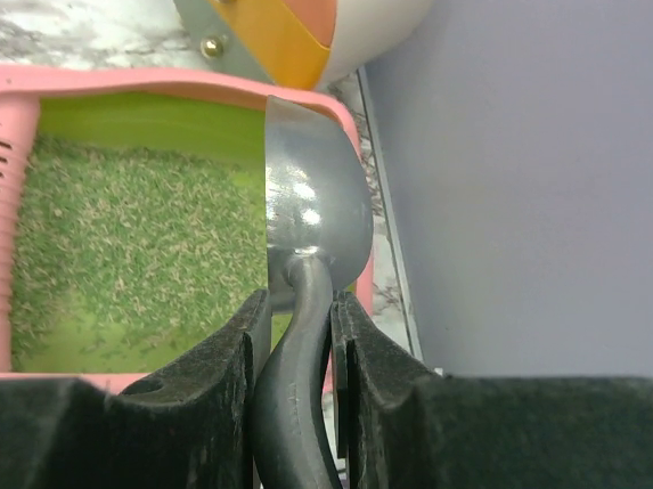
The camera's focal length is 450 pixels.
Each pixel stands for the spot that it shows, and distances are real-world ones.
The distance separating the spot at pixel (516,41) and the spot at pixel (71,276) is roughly 0.460 metres.
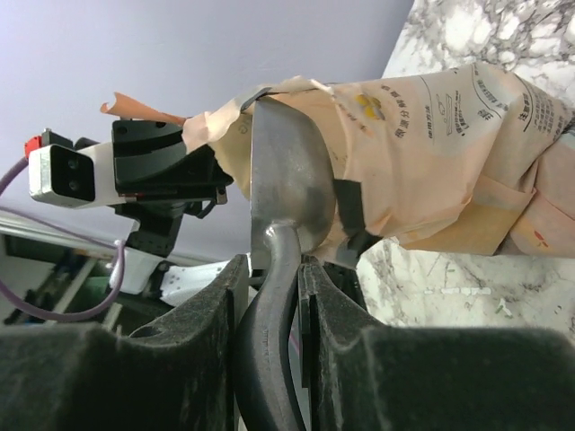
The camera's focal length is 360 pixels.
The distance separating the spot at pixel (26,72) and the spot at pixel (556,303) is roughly 0.827 metres.
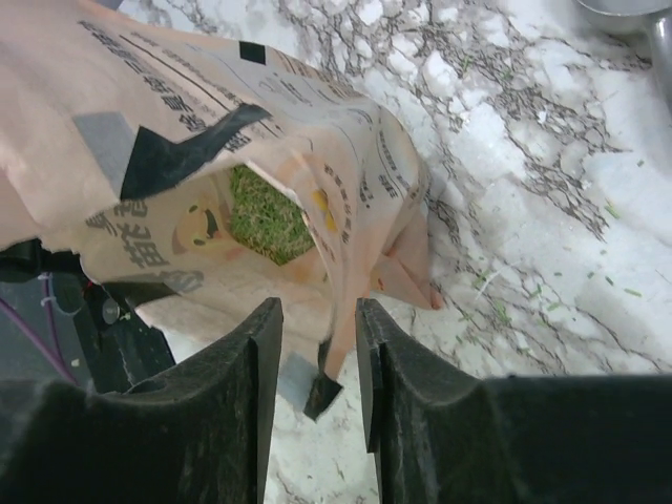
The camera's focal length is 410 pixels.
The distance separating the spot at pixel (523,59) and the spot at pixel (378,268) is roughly 0.180 metres.
